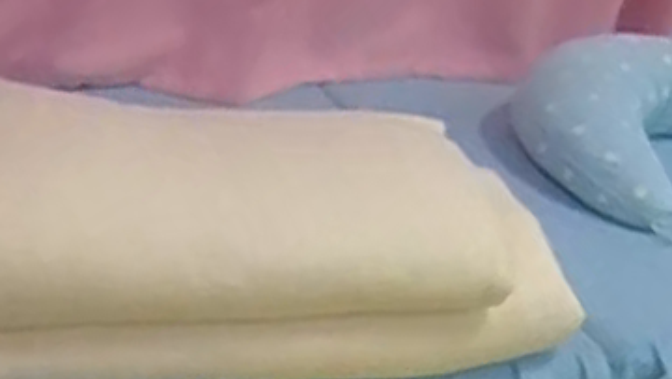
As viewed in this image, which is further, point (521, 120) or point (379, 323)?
point (521, 120)

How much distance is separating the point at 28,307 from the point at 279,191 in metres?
0.28

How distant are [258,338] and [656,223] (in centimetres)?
84.6

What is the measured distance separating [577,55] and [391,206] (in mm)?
959

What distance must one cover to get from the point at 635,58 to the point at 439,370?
104.0cm

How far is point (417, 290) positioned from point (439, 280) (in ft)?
0.09

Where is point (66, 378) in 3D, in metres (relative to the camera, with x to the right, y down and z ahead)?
(-0.270, 0.189, 1.050)

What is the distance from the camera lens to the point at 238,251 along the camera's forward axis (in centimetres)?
107.4

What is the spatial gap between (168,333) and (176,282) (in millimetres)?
54

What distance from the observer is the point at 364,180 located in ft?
3.76

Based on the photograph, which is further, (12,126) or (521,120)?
(521,120)

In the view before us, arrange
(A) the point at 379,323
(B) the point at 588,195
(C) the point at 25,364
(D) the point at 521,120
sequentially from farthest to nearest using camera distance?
(D) the point at 521,120 → (B) the point at 588,195 → (A) the point at 379,323 → (C) the point at 25,364

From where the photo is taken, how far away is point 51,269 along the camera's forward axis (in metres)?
1.02

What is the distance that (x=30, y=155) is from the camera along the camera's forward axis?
1052mm

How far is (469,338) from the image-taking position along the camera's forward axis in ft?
3.89

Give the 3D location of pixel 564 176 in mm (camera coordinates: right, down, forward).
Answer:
(375, -21, 1789)

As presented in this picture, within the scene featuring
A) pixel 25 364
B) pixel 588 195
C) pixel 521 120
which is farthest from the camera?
pixel 521 120

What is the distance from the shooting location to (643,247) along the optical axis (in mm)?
1730

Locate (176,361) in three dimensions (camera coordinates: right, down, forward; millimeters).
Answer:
(-163, 176, 1081)

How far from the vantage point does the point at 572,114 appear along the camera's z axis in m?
1.83

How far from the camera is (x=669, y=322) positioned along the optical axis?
64.09 inches

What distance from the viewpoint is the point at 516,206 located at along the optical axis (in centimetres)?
121.9
